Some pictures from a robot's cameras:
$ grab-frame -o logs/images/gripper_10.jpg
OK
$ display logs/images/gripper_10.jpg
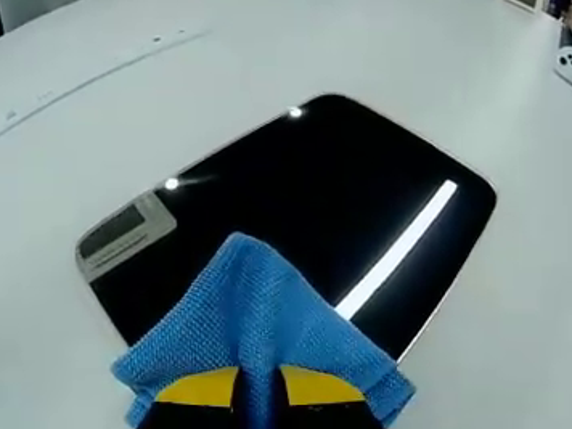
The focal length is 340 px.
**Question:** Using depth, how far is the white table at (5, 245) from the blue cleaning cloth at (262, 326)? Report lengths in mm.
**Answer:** approximately 183 millimeters

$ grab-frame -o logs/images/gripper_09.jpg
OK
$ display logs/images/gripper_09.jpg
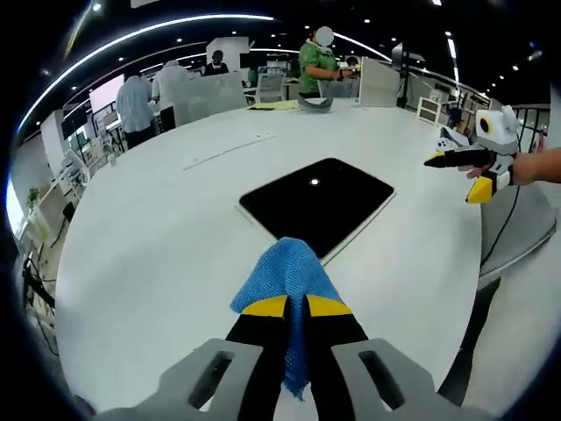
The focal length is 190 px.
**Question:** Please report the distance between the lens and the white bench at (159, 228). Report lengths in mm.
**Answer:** approximately 240 millimeters

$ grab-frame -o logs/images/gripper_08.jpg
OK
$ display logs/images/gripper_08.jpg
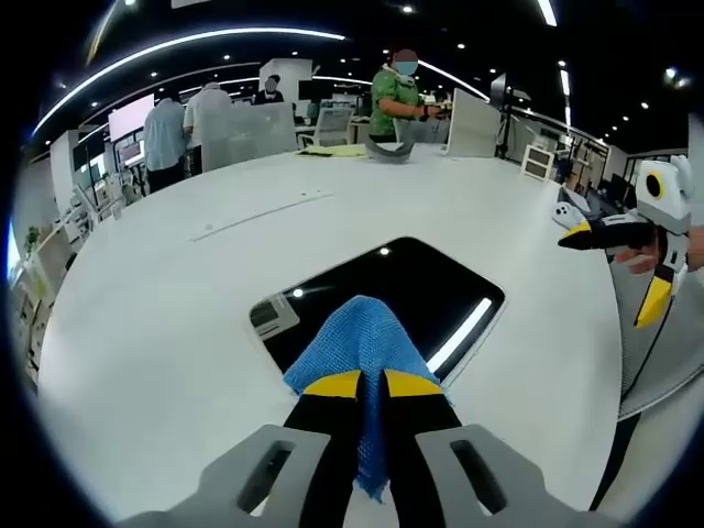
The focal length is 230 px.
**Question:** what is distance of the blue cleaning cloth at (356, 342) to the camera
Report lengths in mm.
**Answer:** approximately 130 millimeters

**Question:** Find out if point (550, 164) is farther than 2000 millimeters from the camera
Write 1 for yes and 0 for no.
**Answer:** 0

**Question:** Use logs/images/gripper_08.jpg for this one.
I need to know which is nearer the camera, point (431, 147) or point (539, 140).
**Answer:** point (431, 147)

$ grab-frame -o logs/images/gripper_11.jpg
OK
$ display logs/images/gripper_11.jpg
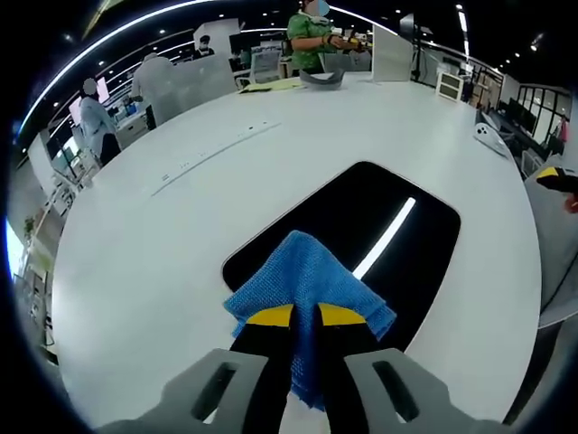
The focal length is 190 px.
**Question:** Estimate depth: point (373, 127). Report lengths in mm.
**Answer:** approximately 338 millimeters

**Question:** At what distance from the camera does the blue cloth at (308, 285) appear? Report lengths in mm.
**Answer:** approximately 119 millimeters

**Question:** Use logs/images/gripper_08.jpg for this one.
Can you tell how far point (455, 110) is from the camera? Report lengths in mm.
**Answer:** approximately 827 millimeters

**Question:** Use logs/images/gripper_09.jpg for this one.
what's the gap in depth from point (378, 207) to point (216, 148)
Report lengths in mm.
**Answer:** approximately 199 millimeters

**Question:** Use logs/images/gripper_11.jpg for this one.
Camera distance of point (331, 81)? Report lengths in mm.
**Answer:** approximately 557 millimeters

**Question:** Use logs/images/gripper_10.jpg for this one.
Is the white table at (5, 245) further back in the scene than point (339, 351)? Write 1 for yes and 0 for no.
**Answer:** 1

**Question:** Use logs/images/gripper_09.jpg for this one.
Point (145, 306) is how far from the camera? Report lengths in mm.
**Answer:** approximately 147 millimeters

